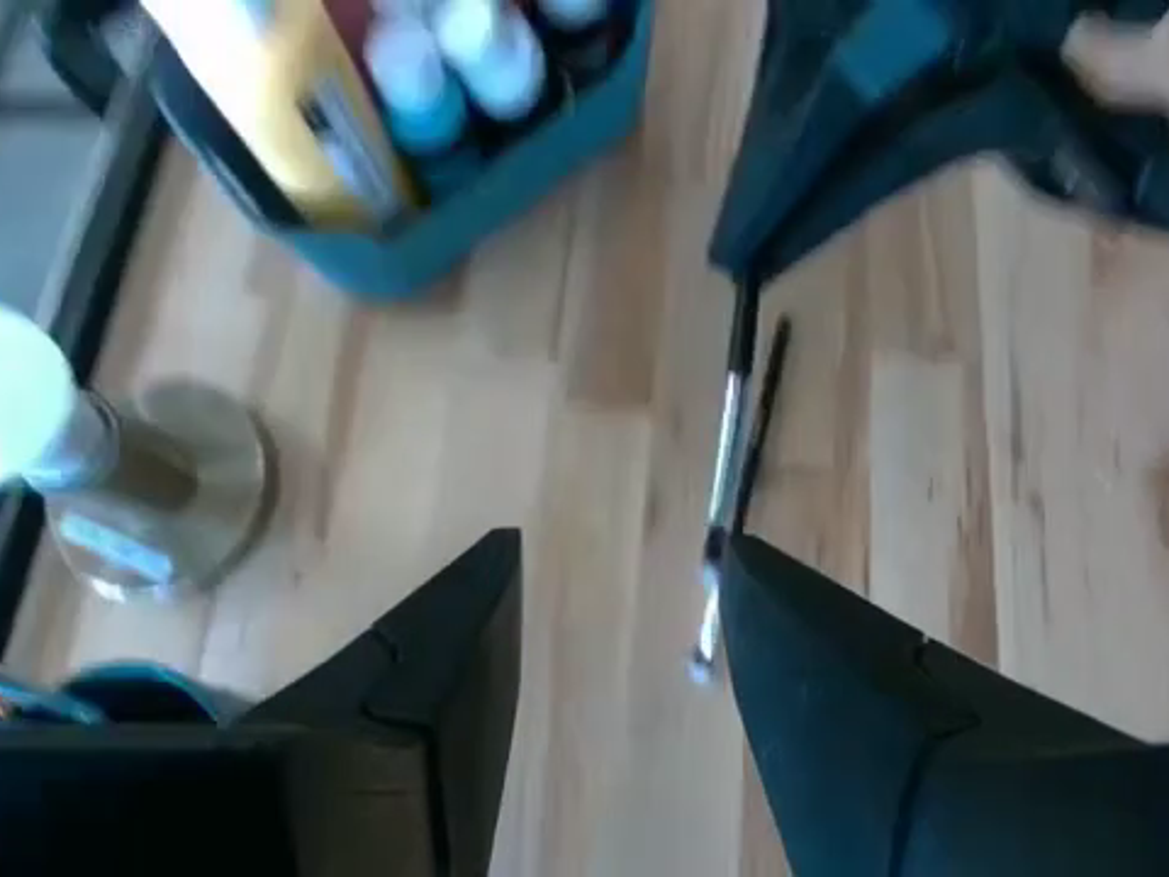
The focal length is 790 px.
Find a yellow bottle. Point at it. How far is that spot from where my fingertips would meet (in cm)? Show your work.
Where the fingertips would meet: at (625, 582), depth ≈ 11.0 cm
Yellow bottle: at (259, 47), depth ≈ 24.8 cm
Forward = object depth - fingertip depth = 24.8 - 11.0 = 13.8 cm
Right of the fingertips ≈ -10.3 cm
Down from the fingertips ≈ -14.5 cm
Straight-line distance = √(forward² + right² + down²) = √(13.8² + (-10.3)² + (-14.5)²) = 22.5 cm
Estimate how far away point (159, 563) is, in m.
0.324
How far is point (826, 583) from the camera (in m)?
0.088
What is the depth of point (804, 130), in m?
0.191
